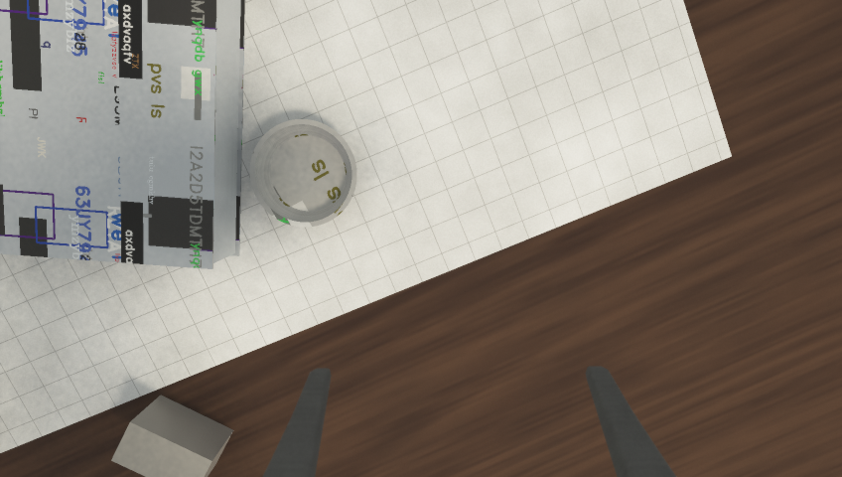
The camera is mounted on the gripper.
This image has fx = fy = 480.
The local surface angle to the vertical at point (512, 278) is 90 deg.
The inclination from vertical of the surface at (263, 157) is 25 deg.
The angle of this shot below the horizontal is 82 deg.
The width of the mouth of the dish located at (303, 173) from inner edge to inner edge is 5.0 cm.
